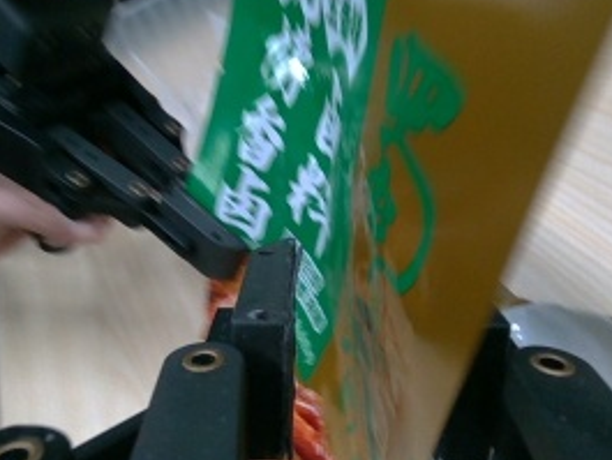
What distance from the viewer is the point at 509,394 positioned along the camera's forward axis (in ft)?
0.227

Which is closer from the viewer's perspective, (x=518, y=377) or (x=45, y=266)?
(x=518, y=377)

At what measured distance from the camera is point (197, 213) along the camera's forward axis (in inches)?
7.82

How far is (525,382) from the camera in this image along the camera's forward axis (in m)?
0.066

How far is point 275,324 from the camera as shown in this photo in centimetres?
7.3

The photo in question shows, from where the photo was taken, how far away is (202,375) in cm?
6.5

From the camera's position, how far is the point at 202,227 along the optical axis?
7.66 inches

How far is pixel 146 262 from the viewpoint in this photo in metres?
0.334

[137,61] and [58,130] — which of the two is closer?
[58,130]

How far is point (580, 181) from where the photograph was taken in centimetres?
28.5

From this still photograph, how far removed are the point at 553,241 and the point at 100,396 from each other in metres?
0.256

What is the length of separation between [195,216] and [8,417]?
18.4 centimetres

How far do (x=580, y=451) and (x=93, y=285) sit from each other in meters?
0.328

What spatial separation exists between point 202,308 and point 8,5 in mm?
177

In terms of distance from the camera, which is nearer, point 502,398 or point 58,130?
point 502,398

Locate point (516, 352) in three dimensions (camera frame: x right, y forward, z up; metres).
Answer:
(0.030, 0.073, -0.018)

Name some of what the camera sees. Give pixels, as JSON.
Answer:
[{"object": "bag", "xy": [409, 139]}]

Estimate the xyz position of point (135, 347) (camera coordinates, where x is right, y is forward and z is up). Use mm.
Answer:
(-99, 287, -68)
